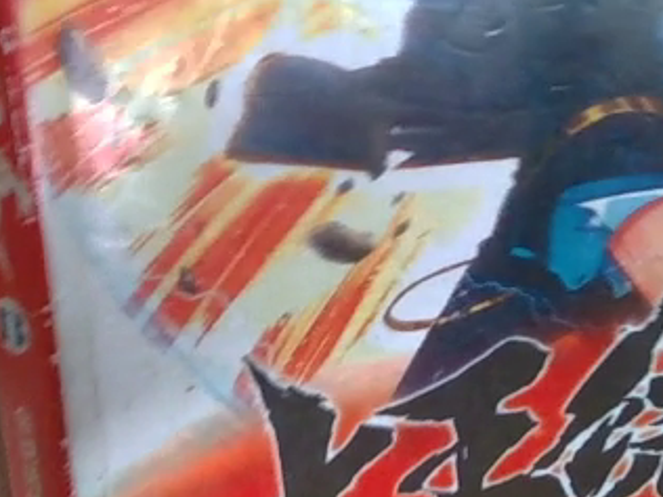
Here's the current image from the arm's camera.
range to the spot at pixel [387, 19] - 4.0 in
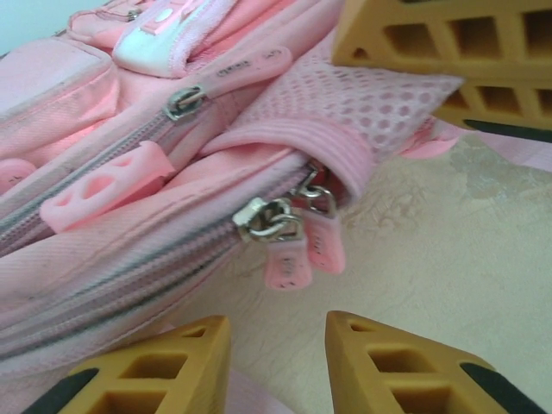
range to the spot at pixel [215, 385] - 2.9 in
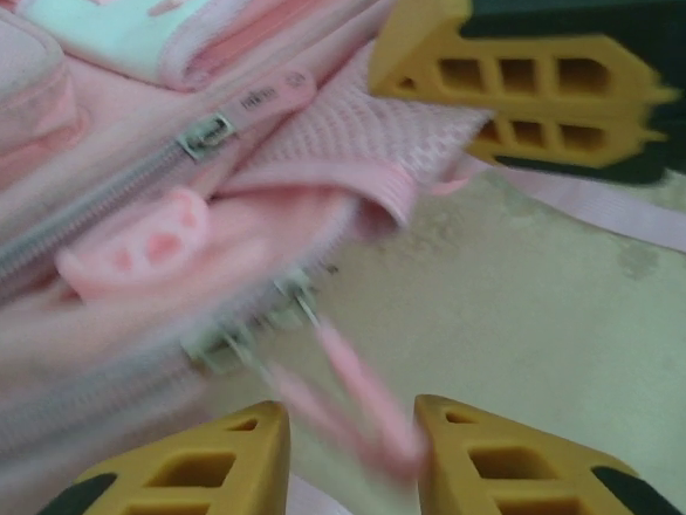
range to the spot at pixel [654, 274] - 11.5 in
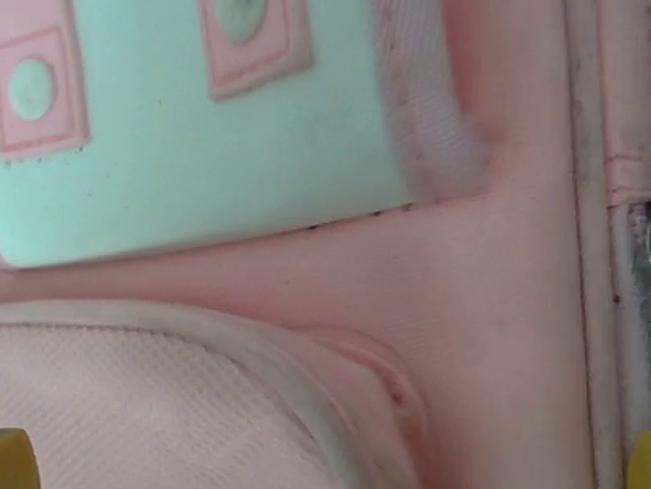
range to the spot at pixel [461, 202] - 4.6 in
